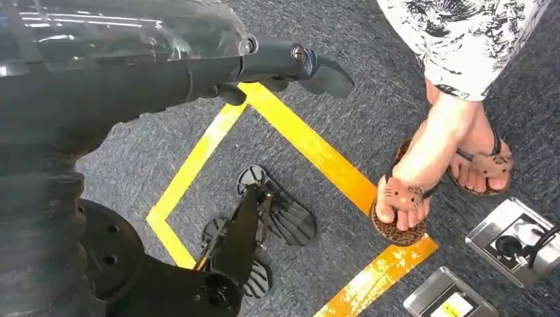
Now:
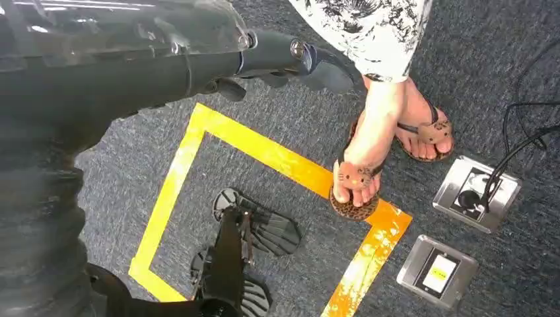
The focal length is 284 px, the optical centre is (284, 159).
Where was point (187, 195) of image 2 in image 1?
[215, 161]
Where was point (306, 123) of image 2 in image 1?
[352, 121]
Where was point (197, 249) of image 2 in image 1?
[214, 215]
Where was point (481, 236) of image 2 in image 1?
[511, 288]
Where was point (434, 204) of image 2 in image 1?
[466, 239]
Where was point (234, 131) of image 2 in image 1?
[276, 110]
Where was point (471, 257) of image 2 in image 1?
[492, 305]
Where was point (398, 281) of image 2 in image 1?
[405, 305]
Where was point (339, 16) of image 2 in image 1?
[423, 15]
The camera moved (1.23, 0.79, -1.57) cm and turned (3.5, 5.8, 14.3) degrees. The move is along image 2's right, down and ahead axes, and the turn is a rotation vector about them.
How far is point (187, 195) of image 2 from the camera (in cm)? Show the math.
Same point in image 1: (215, 161)
Lens distortion: small
Without the rotation = (215, 161) rotated by (-3.5, -5.8, -14.3) degrees = (189, 200)
Parallax in y = 200 - 195 = 5 px, too small to triangulate
Estimated depth ≈ 63.3 cm
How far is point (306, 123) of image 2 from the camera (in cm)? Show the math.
Same point in image 1: (352, 121)
Lens distortion: small
Without the rotation = (352, 121) rotated by (-3.5, -5.8, -14.3) degrees = (313, 127)
Parallax in x = 313 - 306 = 7 px, too small to triangulate
Estimated depth ≈ 55.0 cm
